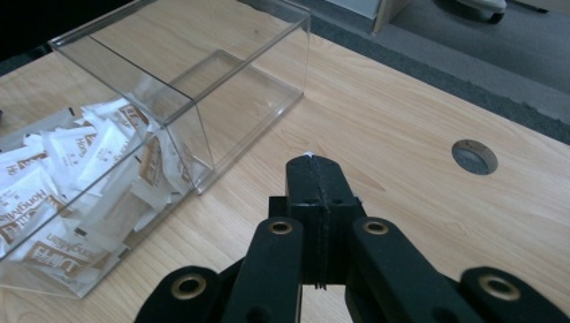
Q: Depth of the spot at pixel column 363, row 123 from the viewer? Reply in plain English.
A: The z-distance from the camera to the spot at pixel column 363, row 123 is 35.3cm.
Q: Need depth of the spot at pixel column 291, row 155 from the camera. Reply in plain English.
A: Looking through the camera, the spot at pixel column 291, row 155 is about 32.5cm away.
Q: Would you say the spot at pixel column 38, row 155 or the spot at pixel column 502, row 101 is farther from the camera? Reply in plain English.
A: Of the spot at pixel column 38, row 155 and the spot at pixel column 502, row 101, the camera is farther from the spot at pixel column 502, row 101.
